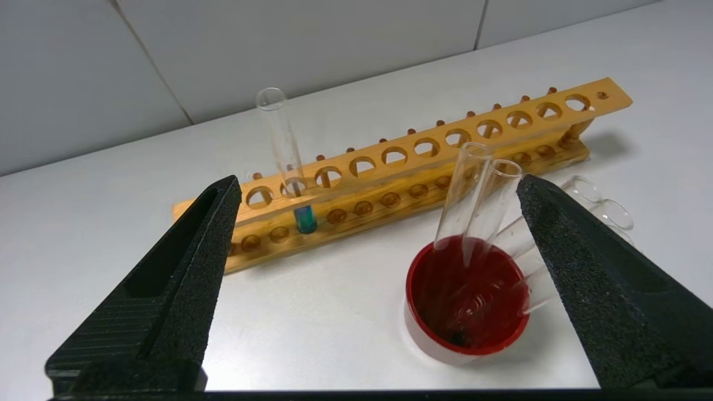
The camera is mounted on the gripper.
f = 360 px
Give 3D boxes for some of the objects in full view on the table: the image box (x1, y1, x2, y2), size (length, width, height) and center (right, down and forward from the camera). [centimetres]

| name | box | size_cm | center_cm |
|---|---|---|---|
| red cup | [404, 240, 529, 365] | [7.8, 7.5, 9.3] | [7.6, 8.7, 27.8] |

